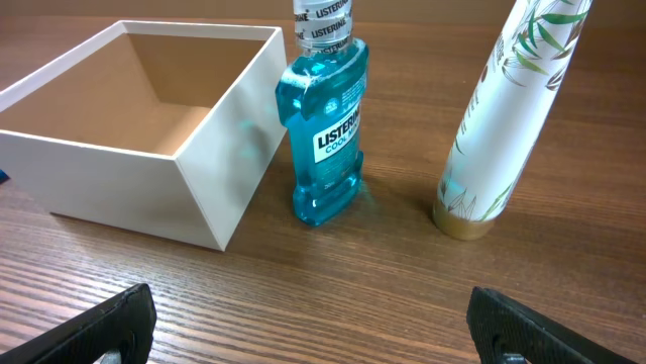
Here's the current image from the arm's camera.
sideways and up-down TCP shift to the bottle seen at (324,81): 2 mm to the right, 45 mm up
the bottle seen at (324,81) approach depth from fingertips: 125 mm
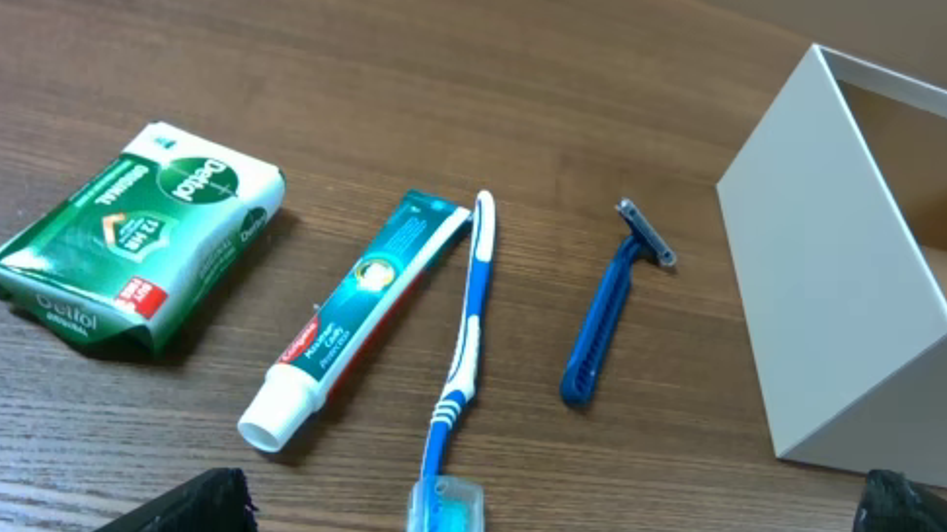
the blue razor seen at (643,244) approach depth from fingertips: 234 mm
